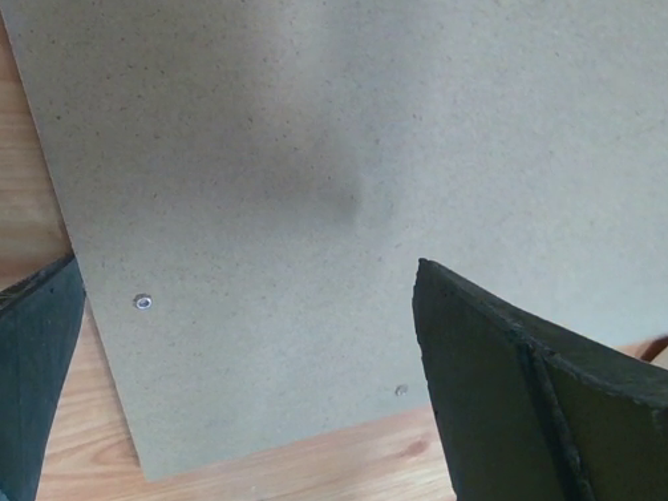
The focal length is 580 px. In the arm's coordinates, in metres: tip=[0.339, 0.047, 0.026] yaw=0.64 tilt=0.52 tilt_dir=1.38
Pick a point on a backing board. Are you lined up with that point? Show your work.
Backing board: at (364, 73)
Where the gripper would land: (225, 237)
Gap right in the picture ~ 0.038 m
Gap up in the picture ~ 0.044 m
Picture right, in the arm's axes = (cos(yaw), sin(yaw)) = (cos(0.64), sin(0.64)) = (0.802, 0.597)
Picture up, in the arm's axes = (-sin(yaw), cos(yaw)) = (-0.597, 0.802)
Move = gap right * picture right + gap up * picture up = 0.038 * (0.802, 0.597) + 0.044 * (-0.597, 0.802) = (0.004, 0.058) m
Goal = tip + move = (0.339, 0.047) + (0.004, 0.058) = (0.343, 0.105) m
Length of the move = sqrt(0.004**2 + 0.058**2) = 0.058 m
Lined up (within 0.02 m)? 0.058 >= 0.02, so no
